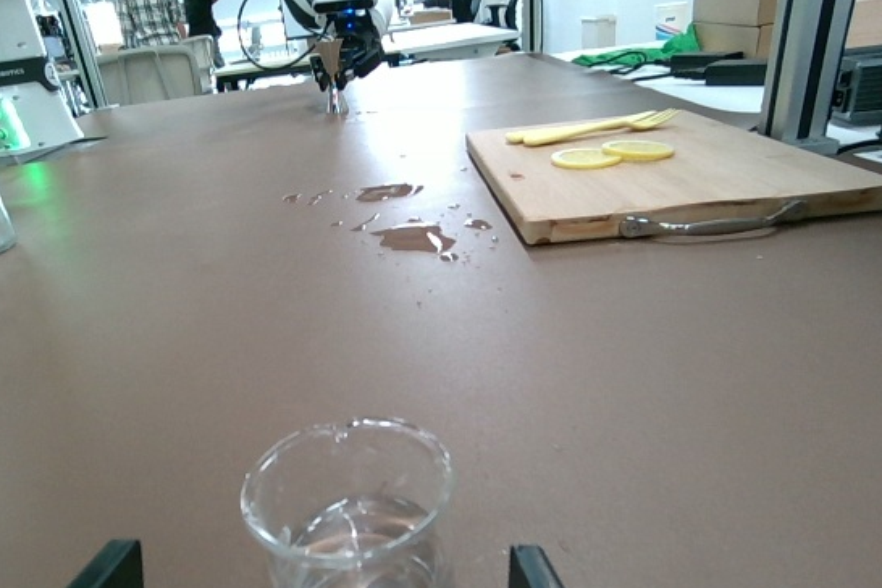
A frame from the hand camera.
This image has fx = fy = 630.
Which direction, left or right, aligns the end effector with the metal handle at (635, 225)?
The metal handle at (635, 225)? right.
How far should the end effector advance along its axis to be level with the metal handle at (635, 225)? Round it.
Approx. 10 in.
